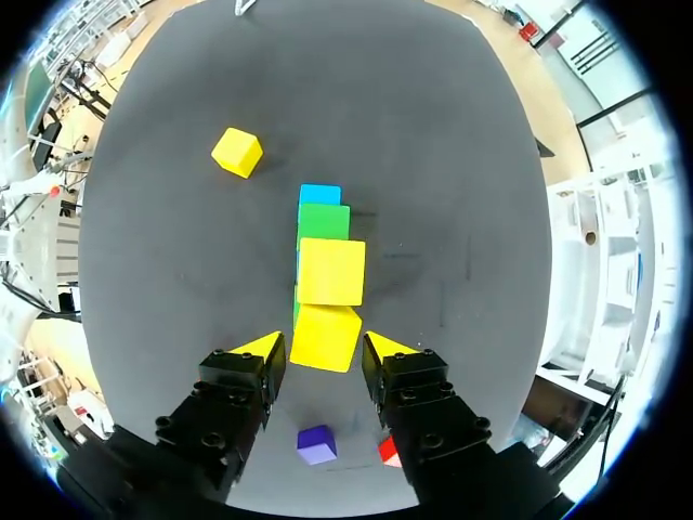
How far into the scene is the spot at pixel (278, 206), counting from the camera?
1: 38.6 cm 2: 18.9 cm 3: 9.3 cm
2
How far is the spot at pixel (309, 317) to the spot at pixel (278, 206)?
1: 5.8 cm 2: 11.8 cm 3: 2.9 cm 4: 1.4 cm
2
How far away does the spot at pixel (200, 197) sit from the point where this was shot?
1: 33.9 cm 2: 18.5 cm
2
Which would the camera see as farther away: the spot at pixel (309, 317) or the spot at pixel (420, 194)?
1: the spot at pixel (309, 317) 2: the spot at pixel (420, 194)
2
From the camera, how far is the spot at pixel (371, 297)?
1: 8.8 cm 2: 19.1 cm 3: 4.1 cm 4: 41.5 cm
2
